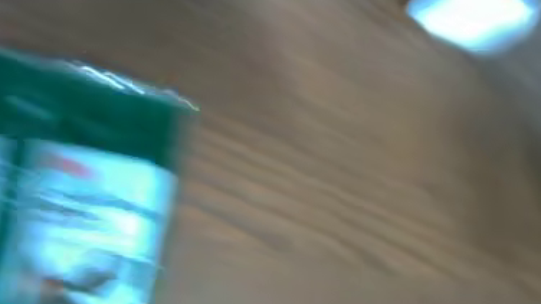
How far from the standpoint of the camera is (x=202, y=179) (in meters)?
0.29

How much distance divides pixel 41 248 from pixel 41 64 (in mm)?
94

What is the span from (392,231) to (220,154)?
14.7 cm

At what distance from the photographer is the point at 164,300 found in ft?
0.90

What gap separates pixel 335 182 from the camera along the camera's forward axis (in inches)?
13.19

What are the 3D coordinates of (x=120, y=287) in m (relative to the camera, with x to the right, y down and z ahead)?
(-0.077, 0.071, 0.257)

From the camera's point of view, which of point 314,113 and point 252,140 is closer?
point 252,140

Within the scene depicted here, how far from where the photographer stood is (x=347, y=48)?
0.36 m

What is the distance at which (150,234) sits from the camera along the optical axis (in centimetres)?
27.0

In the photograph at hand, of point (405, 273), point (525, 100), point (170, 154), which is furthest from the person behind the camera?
point (525, 100)

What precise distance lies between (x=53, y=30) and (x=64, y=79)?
28mm

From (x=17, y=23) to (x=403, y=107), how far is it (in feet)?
0.86

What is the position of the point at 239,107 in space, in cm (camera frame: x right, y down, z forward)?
(-1.8, -2.9, 31.1)

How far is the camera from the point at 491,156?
41.6 cm

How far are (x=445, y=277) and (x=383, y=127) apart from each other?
0.449ft

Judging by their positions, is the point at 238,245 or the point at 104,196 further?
the point at 238,245

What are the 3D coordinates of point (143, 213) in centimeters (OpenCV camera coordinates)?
(-6.8, 3.4, 26.7)

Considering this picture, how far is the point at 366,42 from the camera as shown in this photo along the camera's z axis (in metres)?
0.36

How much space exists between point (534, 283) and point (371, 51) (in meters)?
0.28

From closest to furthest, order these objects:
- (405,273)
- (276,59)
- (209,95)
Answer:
(209,95)
(276,59)
(405,273)

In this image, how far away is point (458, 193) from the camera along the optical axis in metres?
0.39

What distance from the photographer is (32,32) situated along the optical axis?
265 millimetres
